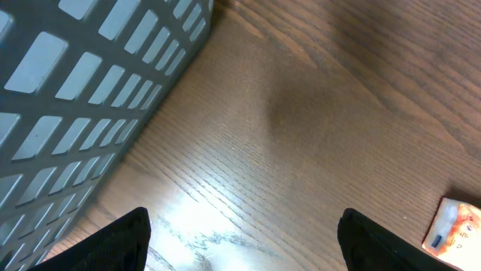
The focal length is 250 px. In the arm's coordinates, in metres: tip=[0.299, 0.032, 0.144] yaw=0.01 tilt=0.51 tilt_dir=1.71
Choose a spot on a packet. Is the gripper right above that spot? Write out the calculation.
Packet: pixel (452, 243)
Where the gripper would land: (251, 175)
Gap right in the image ≈ 0.181 m
Gap up in the image ≈ -0.054 m
Image right, in the arm's axes = (cos(yaw), sin(yaw)) = (cos(0.01), sin(0.01)) = (1.000, 0.010)
Image up, in the arm's axes = (-sin(yaw), cos(yaw)) = (-0.010, 1.000)
Move = gap right × image right + gap up × image up = 0.181 × (1.000, 0.010) + (-0.054) × (-0.010, 1.000) = (0.182, -0.052) m
New position = tip + move = (0.299, 0.032) + (0.182, -0.052) = (0.481, -0.020) m
Length of the move = √(0.182² + (-0.052)²) = 0.189 m
Lined up (within 0.02 m)? 0.189 ≥ 0.02, so no
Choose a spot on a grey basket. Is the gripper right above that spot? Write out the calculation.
Grey basket: pixel (98, 53)
Where the gripper would land: (251, 175)
Gap right in the image ≈ -0.072 m
Gap up in the image ≈ 0.074 m
Image right, in the arm's axes = (cos(yaw), sin(yaw)) = (cos(0.01), sin(0.01)) = (1.000, 0.010)
Image up, in the arm's axes = (-sin(yaw), cos(yaw)) = (-0.010, 1.000)
Move = gap right × image right + gap up × image up = -0.072 × (1.000, 0.010) + 0.074 × (-0.010, 1.000) = (-0.073, 0.073) m
New position = tip + move = (0.299, 0.032) + (-0.073, 0.073) = (0.226, 0.105) m
Length of the move = √((-0.073)² + 0.073²) = 0.103 m
Lined up (within 0.02 m)? 0.103 ≥ 0.02, so no
